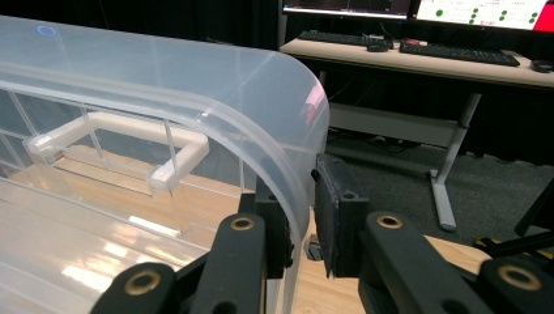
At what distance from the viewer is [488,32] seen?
131.6 cm

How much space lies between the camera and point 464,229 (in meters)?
1.386

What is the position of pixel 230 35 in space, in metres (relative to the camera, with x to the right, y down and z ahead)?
(-0.276, -0.725, 1.701)

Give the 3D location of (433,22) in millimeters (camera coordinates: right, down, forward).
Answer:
(746, -638, 1344)

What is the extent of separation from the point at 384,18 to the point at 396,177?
883 millimetres

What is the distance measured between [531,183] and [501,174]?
15.7 cm

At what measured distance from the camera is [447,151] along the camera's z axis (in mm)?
1550

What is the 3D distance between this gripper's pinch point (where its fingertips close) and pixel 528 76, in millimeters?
1269

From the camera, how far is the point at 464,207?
1.523m

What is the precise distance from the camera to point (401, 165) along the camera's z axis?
5.969ft

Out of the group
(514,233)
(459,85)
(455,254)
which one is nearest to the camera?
(455,254)

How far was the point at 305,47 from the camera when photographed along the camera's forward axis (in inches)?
44.60

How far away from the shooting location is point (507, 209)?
5.020ft

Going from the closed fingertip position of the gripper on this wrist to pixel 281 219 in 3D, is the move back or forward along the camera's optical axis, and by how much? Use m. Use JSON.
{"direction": "back", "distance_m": 0.031}

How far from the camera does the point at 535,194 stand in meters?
1.662

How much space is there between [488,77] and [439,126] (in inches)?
22.88

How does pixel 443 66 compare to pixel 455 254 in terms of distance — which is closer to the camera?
pixel 455 254

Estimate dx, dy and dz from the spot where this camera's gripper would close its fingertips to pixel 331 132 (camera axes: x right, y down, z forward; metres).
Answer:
(0.399, -0.186, 2.015)

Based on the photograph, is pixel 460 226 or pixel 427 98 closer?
pixel 460 226

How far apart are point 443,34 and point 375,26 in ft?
1.144

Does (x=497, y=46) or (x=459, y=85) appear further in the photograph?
(x=497, y=46)

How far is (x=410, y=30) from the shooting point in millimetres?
1479

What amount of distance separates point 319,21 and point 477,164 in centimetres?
141.5

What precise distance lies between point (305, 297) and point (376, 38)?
4.280 ft

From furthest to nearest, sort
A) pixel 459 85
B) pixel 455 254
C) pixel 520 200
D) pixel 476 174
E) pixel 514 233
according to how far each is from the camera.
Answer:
pixel 476 174, pixel 520 200, pixel 514 233, pixel 459 85, pixel 455 254

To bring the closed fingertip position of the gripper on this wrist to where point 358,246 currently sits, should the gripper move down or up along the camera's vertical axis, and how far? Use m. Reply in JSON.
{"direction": "down", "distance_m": 0.018}

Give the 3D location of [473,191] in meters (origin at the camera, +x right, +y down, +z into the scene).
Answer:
(1.149, 0.203, 1.645)
